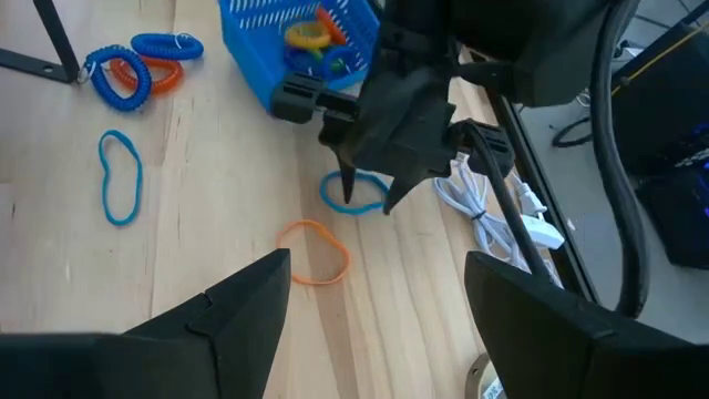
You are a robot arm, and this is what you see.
I'd like to know the distance between pixel column 71, row 67 and pixel column 249, row 70.
1. 0.07m
2. 0.14m
2. 0.14m
Find the depth of pixel column 648, row 38.
1. 0.86m
2. 1.60m
3. 2.97m
3. 2.97m
Estimate the true distance between pixel column 299, row 314 and pixel column 528, row 123.
1. 0.69m
2. 2.07m
3. 1.19m
2. 2.07m
Guess how far pixel column 528, row 123 is from the lens.
1. 4.00m
2. 8.04m
3. 16.17m
4. 1.99m
4. 1.99m
pixel column 71, row 67 further from lens than pixel column 255, row 361
1. No
2. Yes
2. Yes
How far off is pixel column 249, row 70 from whoever took this picture?
1. 0.65m
2. 0.31m
2. 0.31m
I need to know if pixel column 420, row 245 is closer than 0.7m to the camera.
1. Yes
2. No
1. Yes
